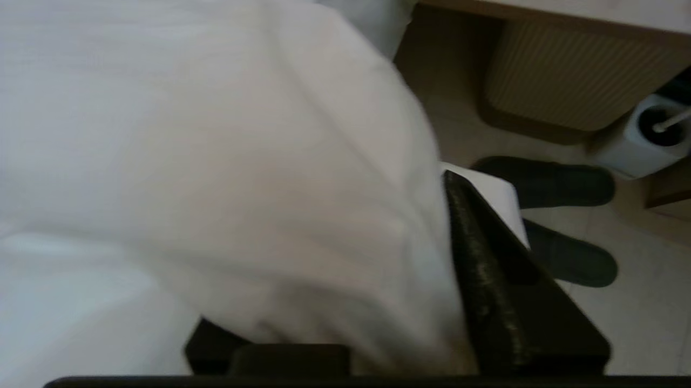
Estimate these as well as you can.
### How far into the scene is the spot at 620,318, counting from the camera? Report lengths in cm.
67.6 cm

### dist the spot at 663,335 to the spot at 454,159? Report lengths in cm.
51.9 cm

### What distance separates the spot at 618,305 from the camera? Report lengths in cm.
68.0 cm

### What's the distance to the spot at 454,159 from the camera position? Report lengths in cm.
78.5 cm

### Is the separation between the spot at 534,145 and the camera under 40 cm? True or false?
False

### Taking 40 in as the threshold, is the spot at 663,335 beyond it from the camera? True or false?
False

